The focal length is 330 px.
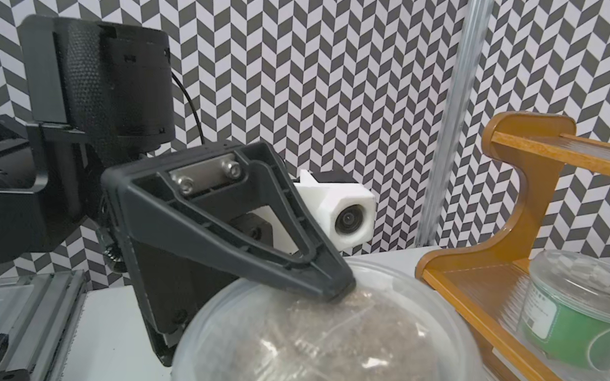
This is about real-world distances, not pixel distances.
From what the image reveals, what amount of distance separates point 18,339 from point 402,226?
72.6 cm

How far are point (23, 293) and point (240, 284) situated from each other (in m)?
0.548

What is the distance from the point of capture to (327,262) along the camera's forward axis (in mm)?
108

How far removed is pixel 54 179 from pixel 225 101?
0.403 meters

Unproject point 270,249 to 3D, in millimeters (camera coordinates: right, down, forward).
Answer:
(-11, 18, 108)

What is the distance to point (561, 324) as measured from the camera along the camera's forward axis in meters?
0.236

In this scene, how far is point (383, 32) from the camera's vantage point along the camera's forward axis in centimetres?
62.6

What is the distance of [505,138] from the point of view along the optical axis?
1.011ft

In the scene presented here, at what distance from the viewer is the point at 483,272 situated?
36.3cm

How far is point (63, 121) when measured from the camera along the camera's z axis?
17.9 centimetres

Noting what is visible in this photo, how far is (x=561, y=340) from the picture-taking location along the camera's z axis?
0.238 m

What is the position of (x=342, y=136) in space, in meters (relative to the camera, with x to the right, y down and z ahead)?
(0.073, -0.095, 0.667)

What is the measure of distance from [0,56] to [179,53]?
0.244 meters

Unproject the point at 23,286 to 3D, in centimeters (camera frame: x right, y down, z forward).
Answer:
(-43.6, 13.8, 47.9)

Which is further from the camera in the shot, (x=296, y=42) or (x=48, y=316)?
(x=296, y=42)

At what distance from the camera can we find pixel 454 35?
2.236ft

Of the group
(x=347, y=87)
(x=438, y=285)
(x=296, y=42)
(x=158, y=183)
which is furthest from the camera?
(x=347, y=87)

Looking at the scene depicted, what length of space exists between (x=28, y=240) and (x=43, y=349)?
0.307m

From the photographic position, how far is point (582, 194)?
0.520 meters

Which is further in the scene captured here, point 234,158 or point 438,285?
point 438,285

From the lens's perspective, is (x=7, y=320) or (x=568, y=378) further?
(x=7, y=320)

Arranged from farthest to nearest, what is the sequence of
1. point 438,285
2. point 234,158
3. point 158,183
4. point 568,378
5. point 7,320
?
point 7,320 → point 438,285 → point 568,378 → point 234,158 → point 158,183

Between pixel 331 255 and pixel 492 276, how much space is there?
31.4 cm
